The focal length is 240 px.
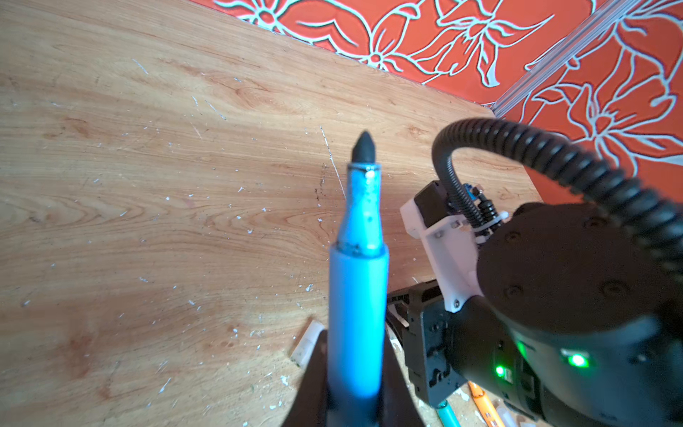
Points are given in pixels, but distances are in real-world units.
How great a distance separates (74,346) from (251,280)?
0.382ft

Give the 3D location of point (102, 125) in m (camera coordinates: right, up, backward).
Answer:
(-0.229, 0.079, -0.234)

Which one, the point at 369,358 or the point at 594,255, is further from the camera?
the point at 594,255

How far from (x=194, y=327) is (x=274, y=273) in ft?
0.241

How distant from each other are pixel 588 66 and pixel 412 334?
788mm

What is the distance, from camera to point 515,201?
0.512 meters

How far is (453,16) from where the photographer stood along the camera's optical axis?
477 mm

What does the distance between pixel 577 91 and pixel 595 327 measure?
2.574 ft

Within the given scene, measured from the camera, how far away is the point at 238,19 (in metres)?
0.382

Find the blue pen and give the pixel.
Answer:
(358, 282)

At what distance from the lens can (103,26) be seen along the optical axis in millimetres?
278

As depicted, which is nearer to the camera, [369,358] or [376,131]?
[369,358]

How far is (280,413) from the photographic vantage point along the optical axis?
0.655 ft

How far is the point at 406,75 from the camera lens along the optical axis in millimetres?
573

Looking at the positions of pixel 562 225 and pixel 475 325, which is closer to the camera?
pixel 562 225

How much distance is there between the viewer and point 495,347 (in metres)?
0.150

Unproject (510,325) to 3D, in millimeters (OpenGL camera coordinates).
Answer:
(64, -40, -91)

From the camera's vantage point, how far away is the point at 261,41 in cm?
38.3
